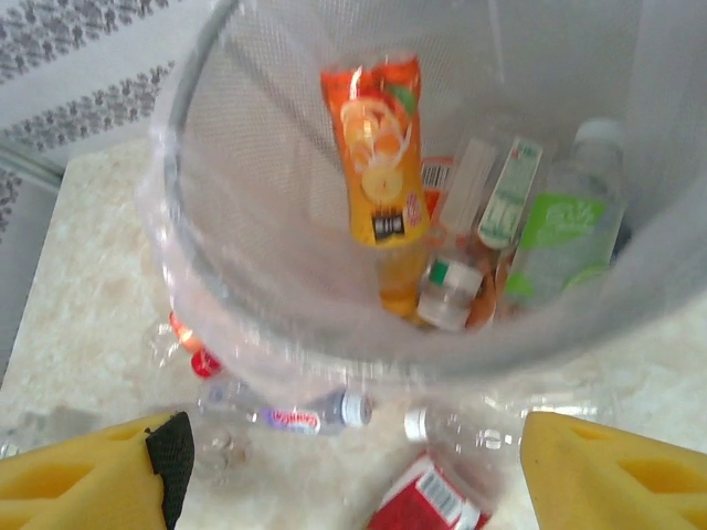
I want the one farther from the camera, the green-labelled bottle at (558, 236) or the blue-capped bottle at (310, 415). blue-capped bottle
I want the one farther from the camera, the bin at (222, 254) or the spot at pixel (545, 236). spot at pixel (545, 236)
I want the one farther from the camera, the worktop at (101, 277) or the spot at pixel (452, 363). worktop at (101, 277)
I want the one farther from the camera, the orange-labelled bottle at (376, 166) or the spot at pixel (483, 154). spot at pixel (483, 154)
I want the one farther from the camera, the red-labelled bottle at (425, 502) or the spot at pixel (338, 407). spot at pixel (338, 407)
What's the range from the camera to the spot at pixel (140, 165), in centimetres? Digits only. 70.9
